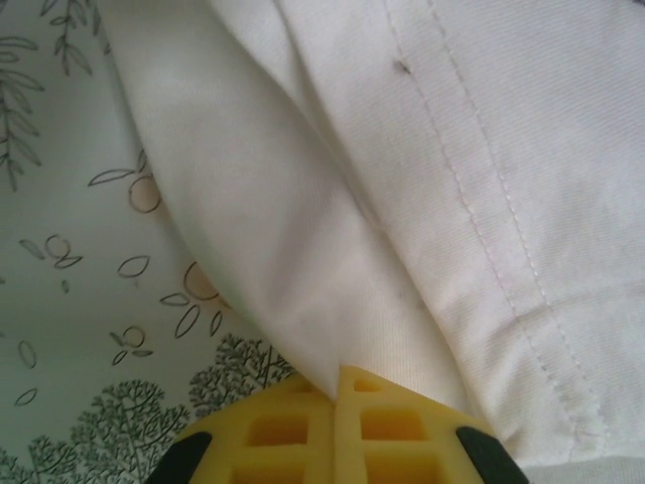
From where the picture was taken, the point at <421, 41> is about 0.080 m away.
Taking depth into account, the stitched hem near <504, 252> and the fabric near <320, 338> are 0.045 m apart.
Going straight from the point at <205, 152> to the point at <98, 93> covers 0.029 m.
